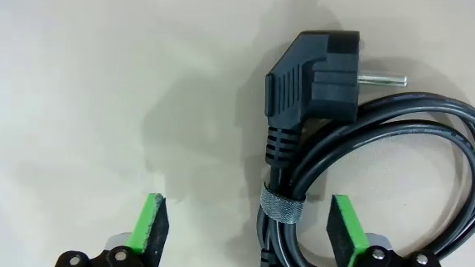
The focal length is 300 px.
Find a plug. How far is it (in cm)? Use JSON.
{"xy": [315, 79], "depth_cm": 10.9}
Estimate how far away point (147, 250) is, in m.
0.11
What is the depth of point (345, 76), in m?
0.10
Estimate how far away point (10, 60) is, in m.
0.13
